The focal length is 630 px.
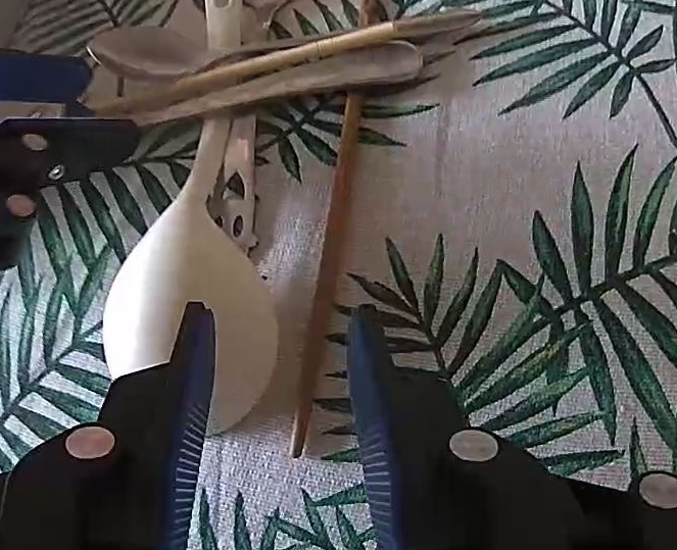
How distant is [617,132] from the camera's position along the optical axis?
18.2cm

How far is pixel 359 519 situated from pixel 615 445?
6.8 centimetres

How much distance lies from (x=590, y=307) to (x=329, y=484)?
0.276 ft

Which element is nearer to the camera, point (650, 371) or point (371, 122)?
point (650, 371)

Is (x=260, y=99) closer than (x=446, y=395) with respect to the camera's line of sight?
No

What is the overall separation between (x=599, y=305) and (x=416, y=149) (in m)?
0.07

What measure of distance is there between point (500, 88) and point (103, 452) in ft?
0.55

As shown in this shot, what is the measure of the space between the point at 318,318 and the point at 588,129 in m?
0.10

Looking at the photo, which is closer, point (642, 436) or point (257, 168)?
point (642, 436)

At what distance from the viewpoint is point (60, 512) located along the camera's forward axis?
6.8 centimetres

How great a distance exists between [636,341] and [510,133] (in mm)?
76

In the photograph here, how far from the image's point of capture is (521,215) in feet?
0.59

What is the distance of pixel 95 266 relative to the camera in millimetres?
201

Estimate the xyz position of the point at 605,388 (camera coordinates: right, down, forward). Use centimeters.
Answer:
(7.1, 3.2, 15.6)

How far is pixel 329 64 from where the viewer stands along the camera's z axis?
206mm

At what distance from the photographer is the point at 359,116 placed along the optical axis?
0.668ft

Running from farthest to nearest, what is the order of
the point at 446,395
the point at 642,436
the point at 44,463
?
the point at 642,436 → the point at 446,395 → the point at 44,463

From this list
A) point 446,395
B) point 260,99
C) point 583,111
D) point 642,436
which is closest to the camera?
point 446,395

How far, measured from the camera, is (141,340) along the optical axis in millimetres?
161

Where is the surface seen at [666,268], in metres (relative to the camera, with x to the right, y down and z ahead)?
(0.094, 0.001, 0.164)

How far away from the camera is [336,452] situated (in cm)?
16.4

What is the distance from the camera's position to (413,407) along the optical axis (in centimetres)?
9.7

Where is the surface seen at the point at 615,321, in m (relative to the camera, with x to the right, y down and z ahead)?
(0.076, 0.015, 0.162)
